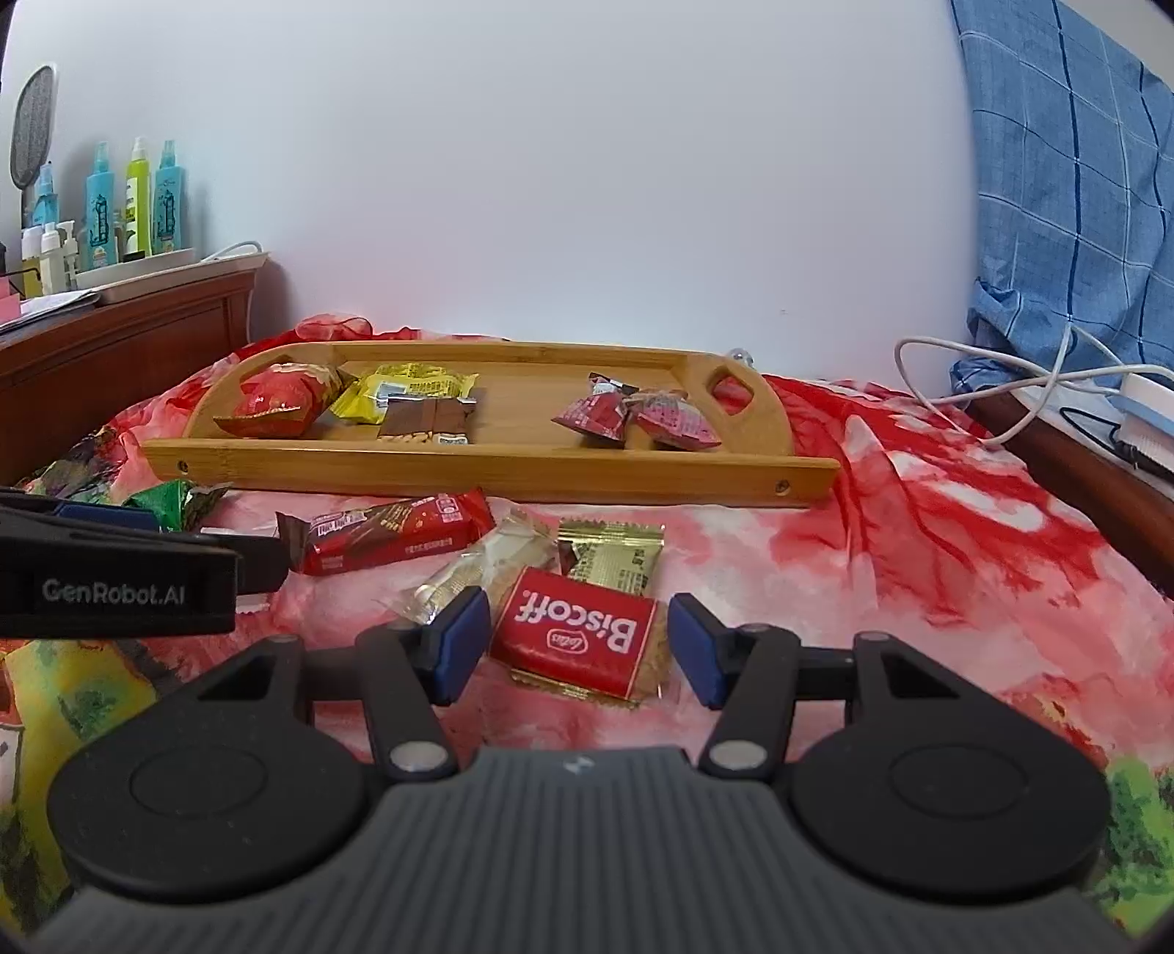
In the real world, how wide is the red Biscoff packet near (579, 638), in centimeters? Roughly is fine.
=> The red Biscoff packet near (579, 638): about 5 cm.
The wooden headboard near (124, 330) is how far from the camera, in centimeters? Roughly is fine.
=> The depth is 40 cm.
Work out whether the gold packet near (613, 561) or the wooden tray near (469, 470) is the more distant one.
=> I'd go with the wooden tray.
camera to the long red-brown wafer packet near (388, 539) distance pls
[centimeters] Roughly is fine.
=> Roughly 21 cm.
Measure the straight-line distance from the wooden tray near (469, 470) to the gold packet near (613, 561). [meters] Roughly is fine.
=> 0.09 m or so.
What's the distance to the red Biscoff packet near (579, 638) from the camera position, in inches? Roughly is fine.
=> It's roughly 6 in from the lens.
